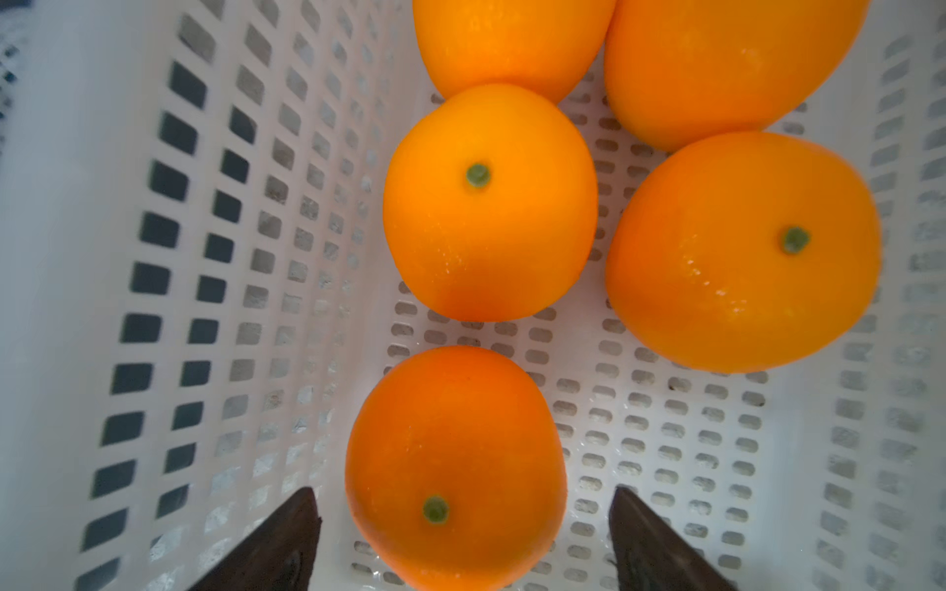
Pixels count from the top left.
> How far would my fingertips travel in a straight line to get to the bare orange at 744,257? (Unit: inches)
~4.1 in
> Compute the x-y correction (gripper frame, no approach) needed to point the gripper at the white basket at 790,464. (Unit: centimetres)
Right by 14.0 cm and down by 2.9 cm
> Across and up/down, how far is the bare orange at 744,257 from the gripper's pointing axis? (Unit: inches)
Right by 3.2 in and up by 2.3 in
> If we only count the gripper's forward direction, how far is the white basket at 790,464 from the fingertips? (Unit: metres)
~0.038 m
